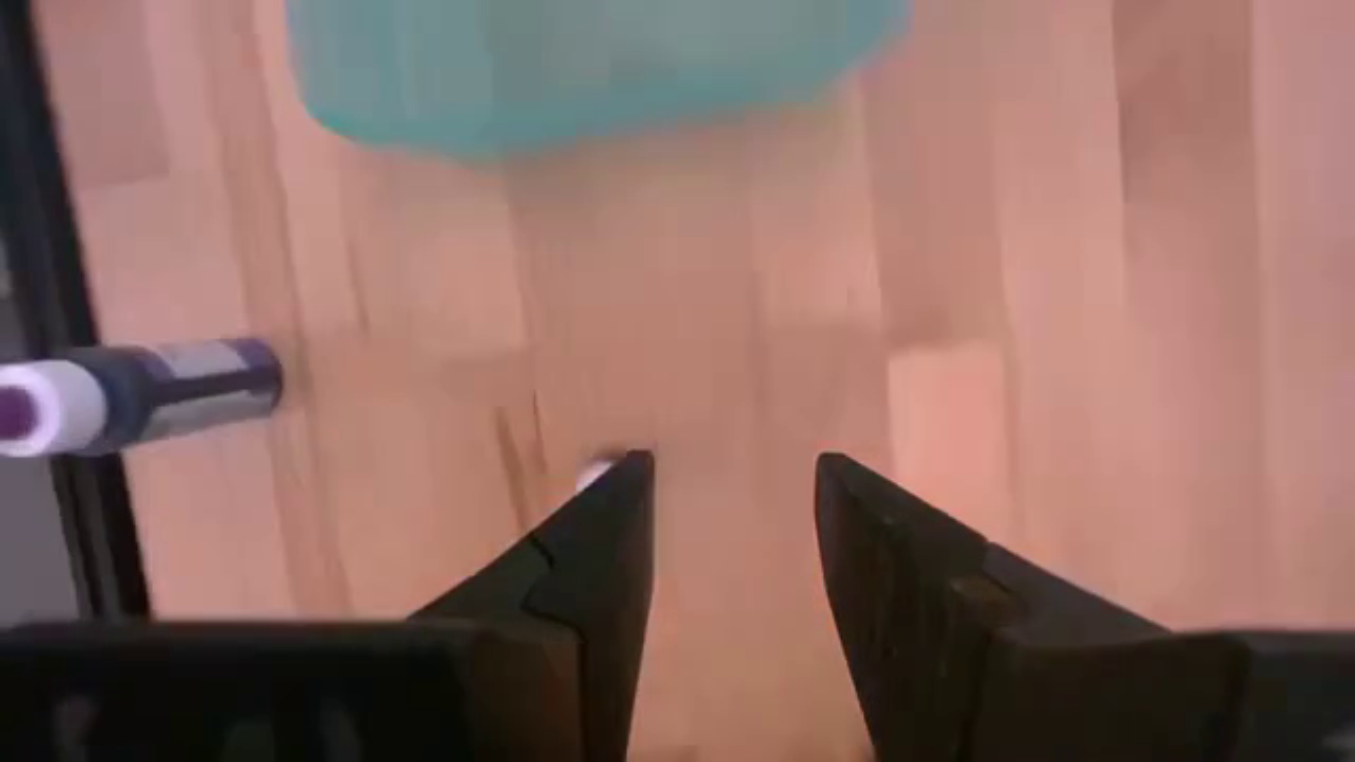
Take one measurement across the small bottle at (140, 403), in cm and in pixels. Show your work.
Physical size ~ 3.1 cm
Endpoints: (137, 347), (143, 442)
Apparent size = sqrt((143 - 137)**2 + (442 - 347)**2) = 95 px
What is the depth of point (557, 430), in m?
0.281
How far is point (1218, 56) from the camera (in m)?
0.252
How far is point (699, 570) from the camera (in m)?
0.283
